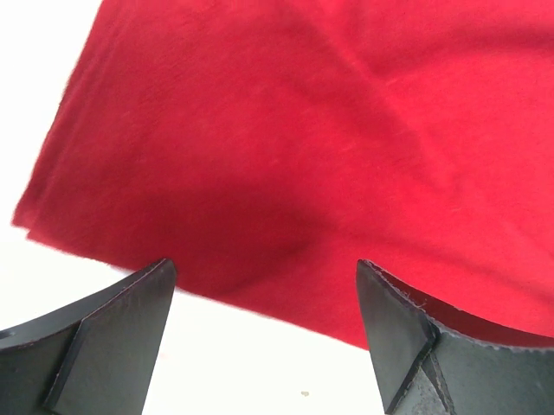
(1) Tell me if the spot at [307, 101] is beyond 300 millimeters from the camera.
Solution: no
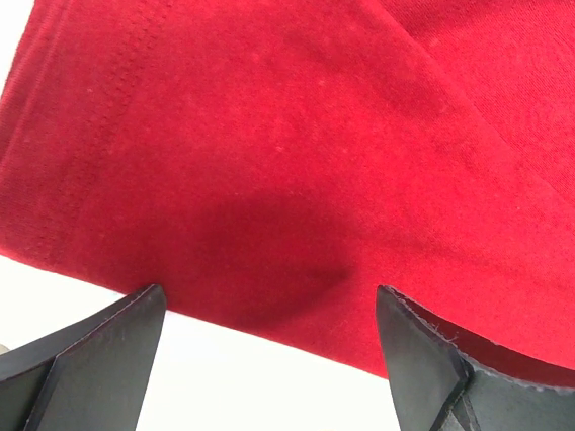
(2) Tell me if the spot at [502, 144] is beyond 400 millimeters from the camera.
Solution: no
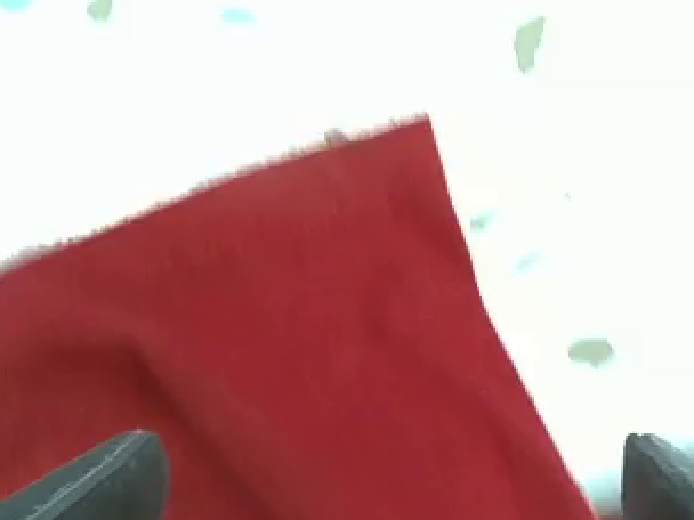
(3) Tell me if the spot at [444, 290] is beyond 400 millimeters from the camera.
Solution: no
